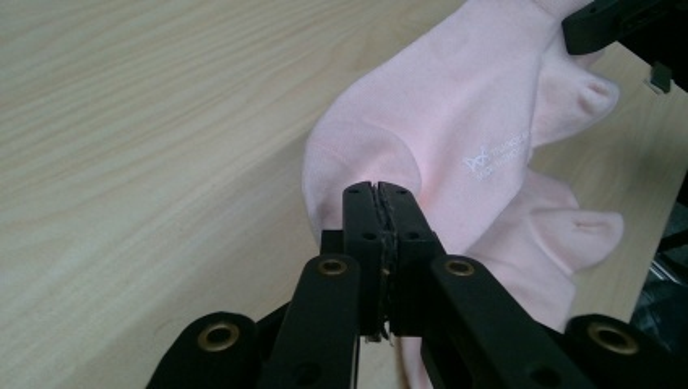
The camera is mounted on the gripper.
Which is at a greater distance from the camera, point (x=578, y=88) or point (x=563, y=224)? point (x=563, y=224)
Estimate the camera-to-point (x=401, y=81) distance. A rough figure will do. 14 centimeters
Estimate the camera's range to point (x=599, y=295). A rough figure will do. 22 centimeters
